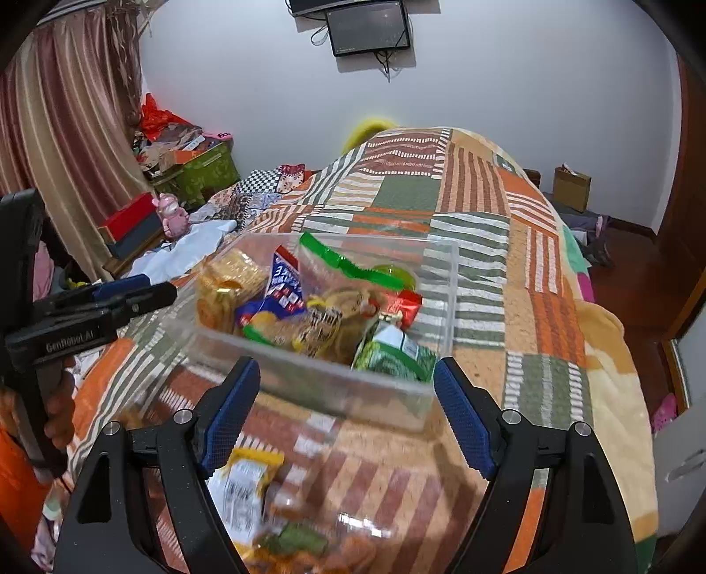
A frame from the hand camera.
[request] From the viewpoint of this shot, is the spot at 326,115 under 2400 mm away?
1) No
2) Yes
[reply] 2
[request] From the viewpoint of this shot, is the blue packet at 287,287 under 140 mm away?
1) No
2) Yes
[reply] 1
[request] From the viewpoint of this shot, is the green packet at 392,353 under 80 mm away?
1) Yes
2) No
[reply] 2
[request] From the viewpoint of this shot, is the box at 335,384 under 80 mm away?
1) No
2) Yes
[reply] 1
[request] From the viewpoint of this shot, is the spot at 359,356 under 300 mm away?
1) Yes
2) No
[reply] 1
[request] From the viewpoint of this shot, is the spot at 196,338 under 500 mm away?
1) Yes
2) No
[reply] 1
